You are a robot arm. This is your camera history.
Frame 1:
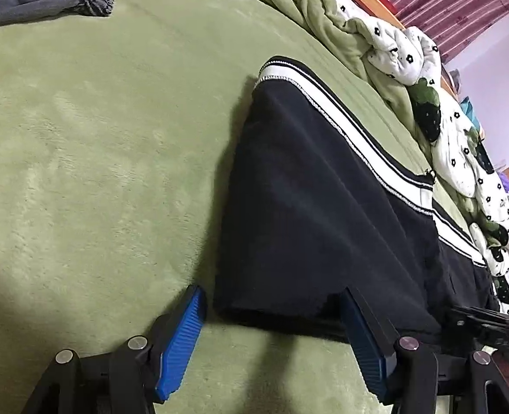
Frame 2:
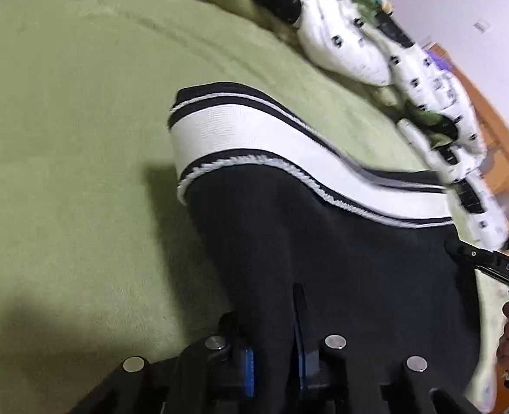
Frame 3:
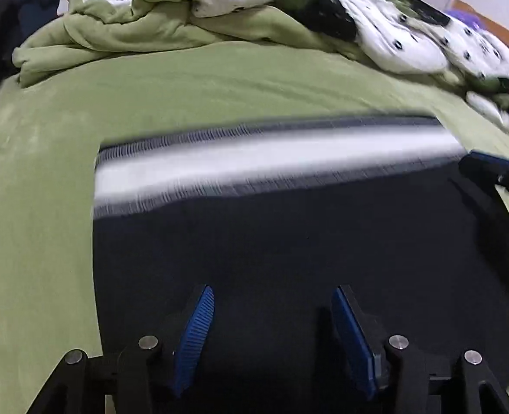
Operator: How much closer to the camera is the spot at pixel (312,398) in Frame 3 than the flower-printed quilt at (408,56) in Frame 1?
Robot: 19.3 inches.
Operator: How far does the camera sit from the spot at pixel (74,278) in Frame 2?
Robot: 4.0 inches.
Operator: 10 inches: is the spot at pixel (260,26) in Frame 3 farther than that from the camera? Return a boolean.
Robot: True
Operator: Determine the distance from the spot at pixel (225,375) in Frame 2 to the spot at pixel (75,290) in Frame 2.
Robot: 3.2 inches.
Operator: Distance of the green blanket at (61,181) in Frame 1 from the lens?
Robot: 3.8 inches.
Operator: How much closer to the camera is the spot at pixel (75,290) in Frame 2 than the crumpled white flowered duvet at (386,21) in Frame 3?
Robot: 14.3 inches.
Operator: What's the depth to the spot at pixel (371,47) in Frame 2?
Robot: 19.9 inches.
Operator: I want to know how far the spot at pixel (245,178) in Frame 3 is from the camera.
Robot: 6.4 inches.
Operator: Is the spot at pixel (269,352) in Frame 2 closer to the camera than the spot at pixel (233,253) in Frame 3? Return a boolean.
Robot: True
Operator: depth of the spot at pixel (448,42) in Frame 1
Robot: 66.4 inches.
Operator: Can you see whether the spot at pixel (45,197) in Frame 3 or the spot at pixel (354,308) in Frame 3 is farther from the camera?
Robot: The spot at pixel (45,197) in Frame 3.
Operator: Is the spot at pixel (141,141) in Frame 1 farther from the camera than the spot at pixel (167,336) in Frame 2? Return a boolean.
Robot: True
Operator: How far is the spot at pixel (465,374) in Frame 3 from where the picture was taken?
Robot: 1.9 inches.
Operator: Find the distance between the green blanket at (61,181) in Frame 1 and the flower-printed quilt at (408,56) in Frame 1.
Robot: 32.8 inches.
